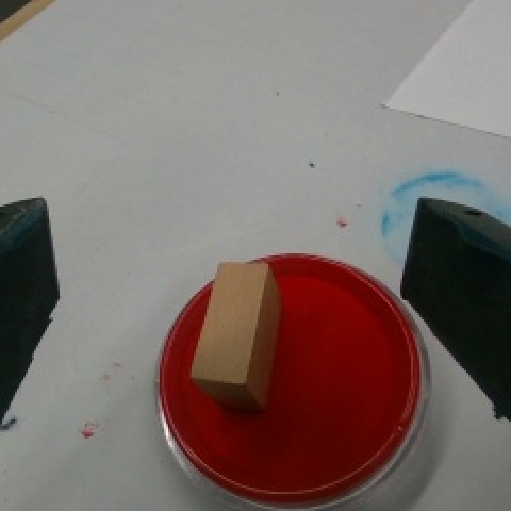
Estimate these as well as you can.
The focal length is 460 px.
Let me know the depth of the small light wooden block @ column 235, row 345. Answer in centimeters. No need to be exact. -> 12 centimeters
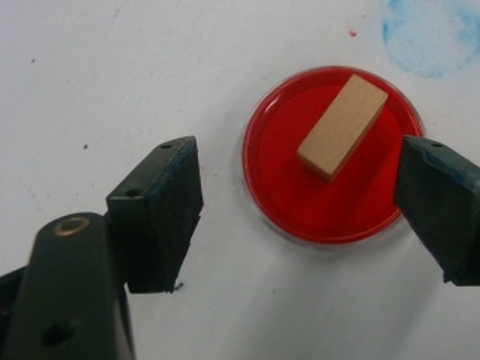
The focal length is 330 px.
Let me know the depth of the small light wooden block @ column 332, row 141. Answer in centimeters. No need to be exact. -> 12 centimeters
